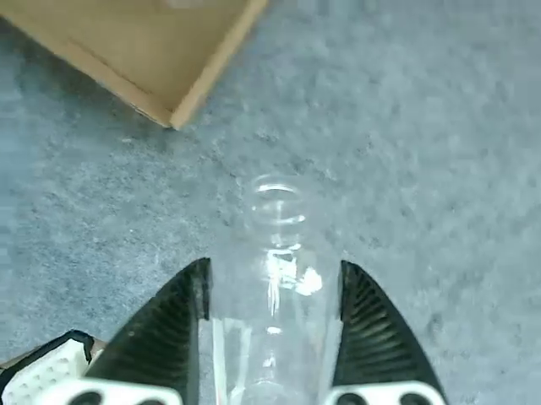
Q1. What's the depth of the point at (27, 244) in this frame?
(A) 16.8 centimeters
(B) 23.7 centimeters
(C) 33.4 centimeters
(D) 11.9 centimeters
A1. (B)

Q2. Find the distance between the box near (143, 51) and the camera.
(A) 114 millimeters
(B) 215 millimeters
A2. (B)

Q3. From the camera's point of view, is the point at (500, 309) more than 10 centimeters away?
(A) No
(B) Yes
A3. (B)

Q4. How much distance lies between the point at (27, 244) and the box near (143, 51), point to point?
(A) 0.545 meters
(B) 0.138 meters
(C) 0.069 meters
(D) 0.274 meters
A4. (B)

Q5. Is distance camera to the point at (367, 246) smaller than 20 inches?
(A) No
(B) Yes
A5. (B)

